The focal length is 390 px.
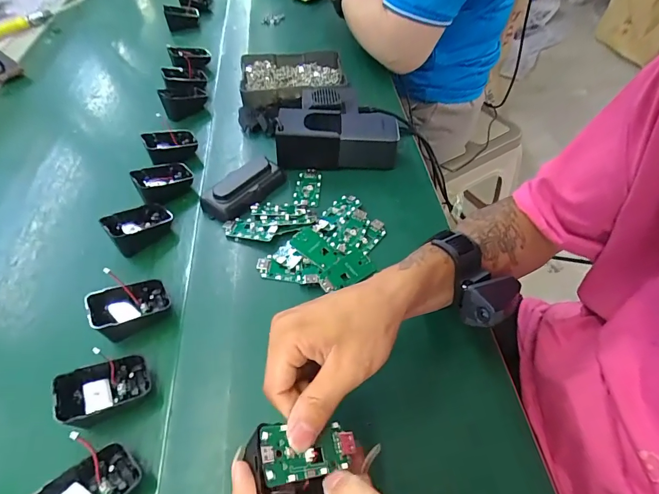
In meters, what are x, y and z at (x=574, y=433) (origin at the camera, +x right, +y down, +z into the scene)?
(0.227, 0.173, 0.361)

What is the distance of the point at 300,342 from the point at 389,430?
0.15 meters

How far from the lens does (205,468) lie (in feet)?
0.99

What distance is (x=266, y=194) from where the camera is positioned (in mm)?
485

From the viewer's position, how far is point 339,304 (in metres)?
0.26

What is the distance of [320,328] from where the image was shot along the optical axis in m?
0.25

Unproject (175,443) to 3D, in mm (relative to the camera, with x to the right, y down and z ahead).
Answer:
(-123, 158, 312)

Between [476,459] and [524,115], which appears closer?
[476,459]

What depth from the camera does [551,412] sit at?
1.277 ft

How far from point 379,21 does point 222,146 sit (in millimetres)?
331

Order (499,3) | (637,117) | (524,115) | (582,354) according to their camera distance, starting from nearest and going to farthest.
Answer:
(637,117) < (582,354) < (499,3) < (524,115)

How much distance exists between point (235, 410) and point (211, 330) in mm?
81

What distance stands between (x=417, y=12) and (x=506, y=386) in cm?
53.5

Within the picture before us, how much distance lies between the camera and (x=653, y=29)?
1.82 meters

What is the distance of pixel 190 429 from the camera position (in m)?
0.32

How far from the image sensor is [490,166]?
0.95 meters

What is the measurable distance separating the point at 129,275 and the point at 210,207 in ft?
0.39

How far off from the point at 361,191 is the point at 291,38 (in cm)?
61.8

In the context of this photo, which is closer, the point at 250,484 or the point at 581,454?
the point at 250,484

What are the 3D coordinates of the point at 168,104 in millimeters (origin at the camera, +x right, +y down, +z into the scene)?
(-246, -218, 597)

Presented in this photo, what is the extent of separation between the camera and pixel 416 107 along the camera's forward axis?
0.76m

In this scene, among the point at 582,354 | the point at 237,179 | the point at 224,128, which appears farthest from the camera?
the point at 224,128

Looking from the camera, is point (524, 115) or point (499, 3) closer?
point (499, 3)
